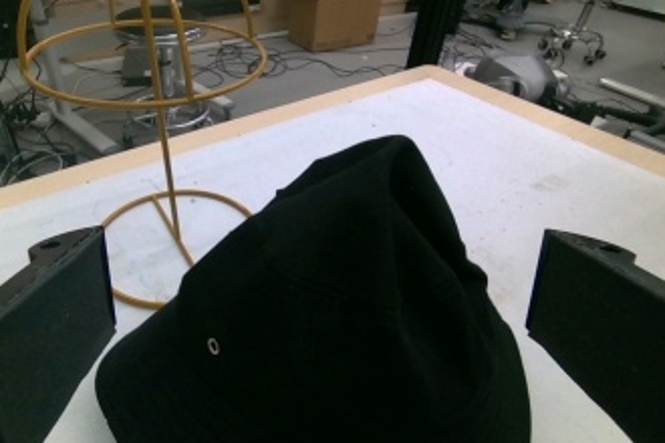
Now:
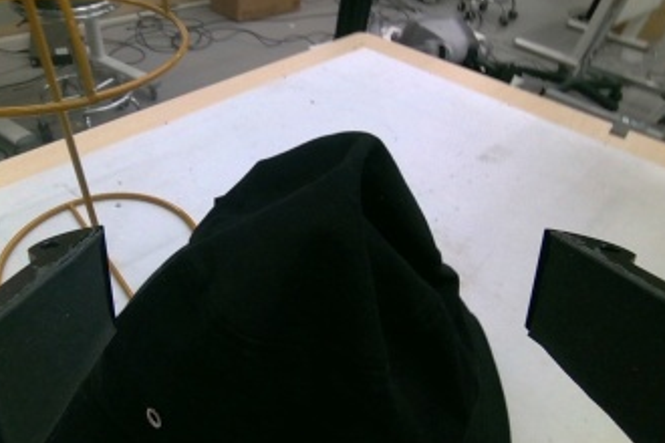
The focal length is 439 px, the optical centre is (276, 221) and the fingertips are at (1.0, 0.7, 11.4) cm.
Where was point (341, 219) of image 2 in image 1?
[370, 195]
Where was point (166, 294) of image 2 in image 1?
[232, 250]
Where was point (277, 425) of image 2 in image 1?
[309, 358]
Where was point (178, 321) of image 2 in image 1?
[240, 269]
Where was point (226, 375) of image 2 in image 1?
[273, 312]
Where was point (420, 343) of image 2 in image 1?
[434, 312]
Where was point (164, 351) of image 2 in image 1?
[227, 292]
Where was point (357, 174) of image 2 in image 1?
[388, 161]
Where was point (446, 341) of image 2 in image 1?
[457, 313]
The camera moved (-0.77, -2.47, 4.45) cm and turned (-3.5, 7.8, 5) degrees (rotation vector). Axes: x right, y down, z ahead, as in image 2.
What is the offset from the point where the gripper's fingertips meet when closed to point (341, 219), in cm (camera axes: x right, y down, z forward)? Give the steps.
Same point in image 1: (370, 195)
Lens distortion: small
Without the rotation = (370, 195) rotated by (3.5, -7.8, -5) degrees = (306, 163)
Disparity in y = 163 - 219 = -56 px
Pixels from centre = 163 - 221 = -58 px
Depth = (focal length * move down - pixels from centre * move ahead) / disparity = (439 * (-2.47) - (-58) * 4.45) / (-56) = (-1084.33 - (-258.1)) / (-56) = -826.23 / (-56) = 14.8 cm
Right of the camera = (x - centre x) * depth / focal length = (341 - 276) * 14.8 / 439 = 2.2 cm
Down from the camera = (y - centre y) * depth / focal length = (219 - 221) * 14.8 / 439 = -0.1 cm
From the fingertips = (right, down, depth) - fingertips = (2.2, -0.1, 14.8) - (1.0, 0.7, 11.4) = (1.2, -0.8, 3.4) cm
Between the fingers? no
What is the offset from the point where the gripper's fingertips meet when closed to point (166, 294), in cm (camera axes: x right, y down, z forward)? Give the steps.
Same point in image 1: (232, 250)
Lens distortion: small
Without the rotation = (232, 250) rotated by (3.5, -7.8, -5) degrees = (172, 230)
Disparity in y = 230 - 294 = -64 px
Pixels from centre = 230 - 221 = 9 px
Depth = (focal length * move down - pixels from centre * move ahead) / disparity = (439 * (-2.47) - 9 * 4.45) / (-64) = (-1084.33 - 40.05) / (-64) = -1124.38 / (-64) = 17.6 cm
Right of the camera = (x - centre x) * depth / focal length = (166 - 276) * 17.6 / 439 = -4.4 cm
Down from the camera = (y - centre y) * depth / focal length = (294 - 221) * 17.6 / 439 = 2.9 cm
From the fingertips = (right, down, depth) - fingertips = (-4.4, 2.9, 17.6) - (1.0, 0.7, 11.4) = (-5.4, 2.2, 6.2) cm
Between the fingers? no
